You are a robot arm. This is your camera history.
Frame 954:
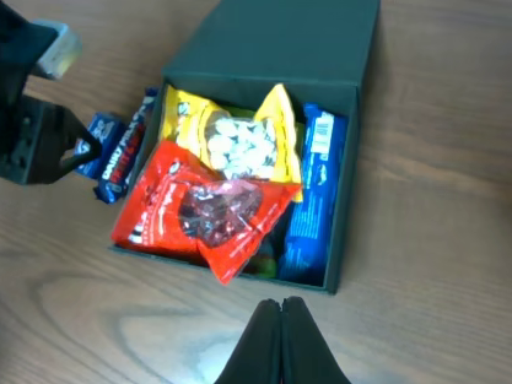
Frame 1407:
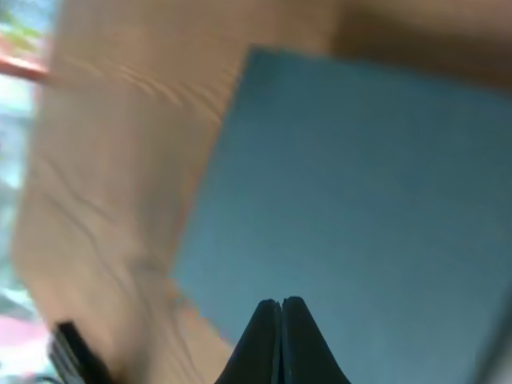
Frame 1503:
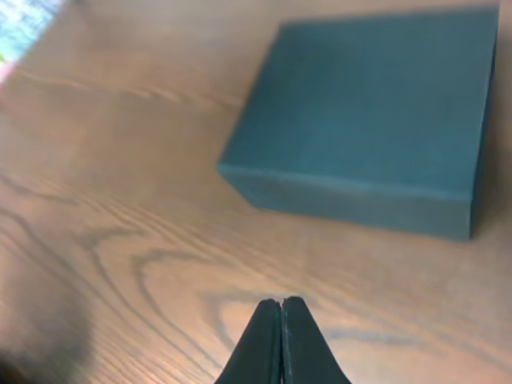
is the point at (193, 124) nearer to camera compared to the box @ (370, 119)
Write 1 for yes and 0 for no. 0
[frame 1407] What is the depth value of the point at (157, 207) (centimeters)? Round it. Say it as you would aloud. fifty centimetres
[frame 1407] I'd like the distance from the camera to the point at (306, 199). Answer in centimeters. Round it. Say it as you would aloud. twenty-three centimetres
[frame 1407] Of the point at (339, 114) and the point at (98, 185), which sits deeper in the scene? the point at (98, 185)
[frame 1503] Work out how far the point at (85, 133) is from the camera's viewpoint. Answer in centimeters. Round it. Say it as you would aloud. sixty-two centimetres
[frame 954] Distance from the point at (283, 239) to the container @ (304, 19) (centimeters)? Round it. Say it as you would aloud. twenty-five centimetres
